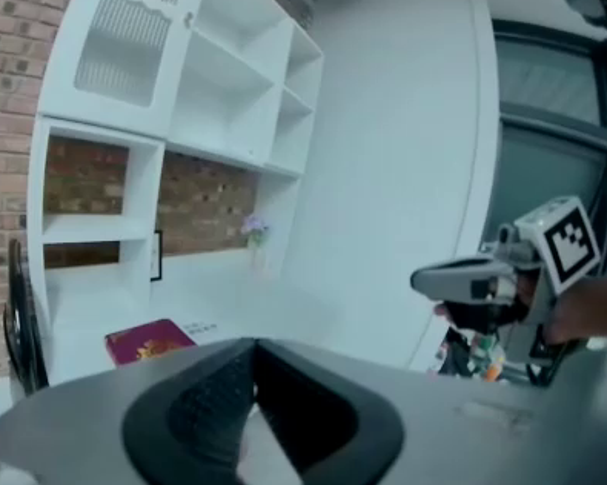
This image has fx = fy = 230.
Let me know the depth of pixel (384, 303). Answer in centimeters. Roughly 123 cm from the viewpoint.
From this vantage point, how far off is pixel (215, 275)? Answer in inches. Around 38 in.
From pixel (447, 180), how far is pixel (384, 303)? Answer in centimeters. Roughly 69 cm.
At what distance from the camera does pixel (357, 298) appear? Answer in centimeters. 129 cm, roughly.
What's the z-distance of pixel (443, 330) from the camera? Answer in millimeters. Pixel (443, 330) sits about 1105 mm away.
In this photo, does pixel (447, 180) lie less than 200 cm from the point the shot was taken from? yep
